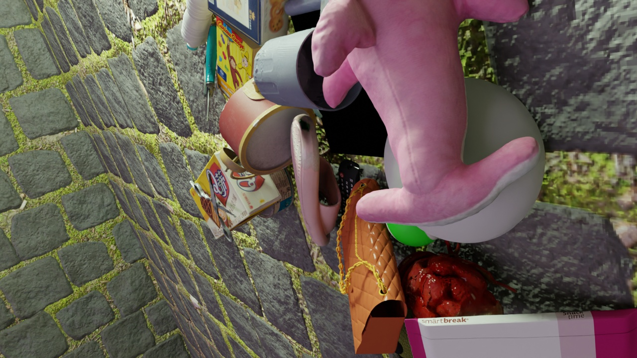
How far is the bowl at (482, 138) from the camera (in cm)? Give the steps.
Opposite edges: (418, 226), (539, 131)
Real size ≈ 13.5 cm
Size in the image = sqrt((539 - 418)^2 + (226 - 131)^2) = 154 px
Focal length ≈ 460 px
Distance from the camera = focal length * real size / size in the image = 460 * 13.5 / 154 = 40.3 cm
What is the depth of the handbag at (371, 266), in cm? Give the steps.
Opposite edges: (353, 187), (390, 353)
Real size ≈ 19.7 cm
Size in the image = sqrt((390 - 353)^2 + (353 - 187)^2) = 170 px
Distance from the camera = focal length * real size / size in the image = 460 * 19.7 / 170 = 53.3 cm
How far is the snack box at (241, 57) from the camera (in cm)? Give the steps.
Opposite edges: (225, 22), (225, 96)
Real size ≈ 10.9 cm
Size in the image = 96 - 22 = 74 px
Distance from the camera = focal length * real size / size in the image = 460 * 10.9 / 74 = 67.8 cm
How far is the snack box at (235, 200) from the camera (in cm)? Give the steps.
Opposite edges: (208, 225), (269, 174)
Real size ≈ 13.5 cm
Size in the image = sqrt((269 - 208)^2 + (225 - 174)^2) = 80 px
Distance from the camera = focal length * real size / size in the image = 460 * 13.5 / 80 = 77.6 cm
